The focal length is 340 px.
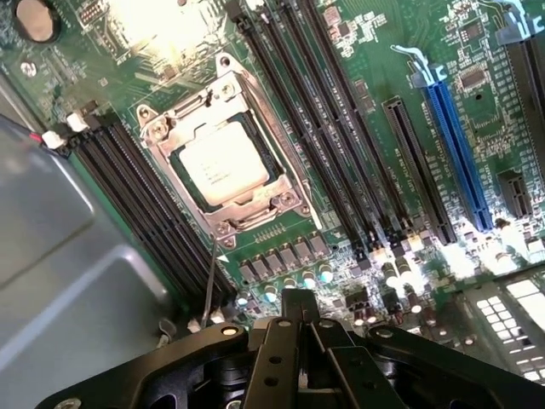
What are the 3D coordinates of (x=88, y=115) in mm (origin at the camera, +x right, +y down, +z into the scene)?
(-108, -55, 195)

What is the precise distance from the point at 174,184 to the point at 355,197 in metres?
0.110

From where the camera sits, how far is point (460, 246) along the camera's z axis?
0.667 ft

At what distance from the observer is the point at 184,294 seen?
0.240 m

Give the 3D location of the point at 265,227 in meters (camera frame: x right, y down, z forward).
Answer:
(-0.004, 0.012, 0.213)

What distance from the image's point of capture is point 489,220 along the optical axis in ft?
0.602

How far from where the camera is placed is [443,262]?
0.686 feet

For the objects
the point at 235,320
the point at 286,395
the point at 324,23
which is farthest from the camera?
the point at 235,320

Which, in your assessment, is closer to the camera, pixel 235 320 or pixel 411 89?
pixel 411 89

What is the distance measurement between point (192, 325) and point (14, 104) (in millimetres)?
175

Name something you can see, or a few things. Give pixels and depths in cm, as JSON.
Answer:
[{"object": "green motherboard", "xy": [358, 50], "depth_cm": 16.7}, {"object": "metal-framed socket", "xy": [162, 135], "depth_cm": 19.0}, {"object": "cpu", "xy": [222, 164], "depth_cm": 19.1}]

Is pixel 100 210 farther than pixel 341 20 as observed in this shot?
Yes

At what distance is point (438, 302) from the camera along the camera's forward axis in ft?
0.728

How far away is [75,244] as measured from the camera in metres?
0.194

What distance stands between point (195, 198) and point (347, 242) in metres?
0.099

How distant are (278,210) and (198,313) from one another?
94 mm

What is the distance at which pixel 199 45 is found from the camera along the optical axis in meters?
0.174

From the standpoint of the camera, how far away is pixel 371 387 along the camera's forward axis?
0.075 meters
